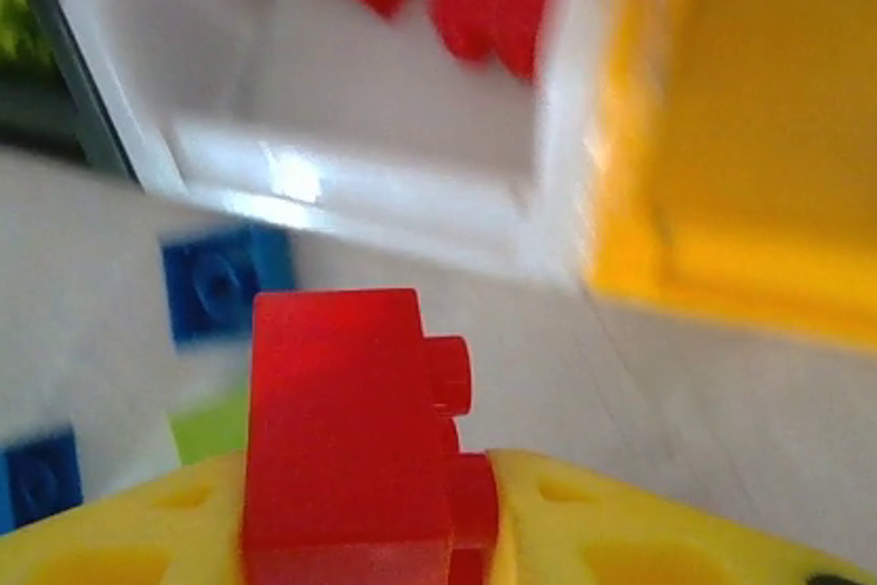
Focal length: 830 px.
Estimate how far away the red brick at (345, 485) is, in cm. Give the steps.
True span: about 2.4 cm
Edge pixels: (244, 489), (492, 480)
Span in pixels = sqrt((492 - 244)^2 + (489 - 480)^2) = 248 px
Depth = focal length * true span / span in pixels = 830 * 2.4 / 248 = 8.0 cm
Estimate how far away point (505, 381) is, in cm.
22.3
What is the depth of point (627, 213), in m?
0.164
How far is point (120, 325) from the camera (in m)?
0.267
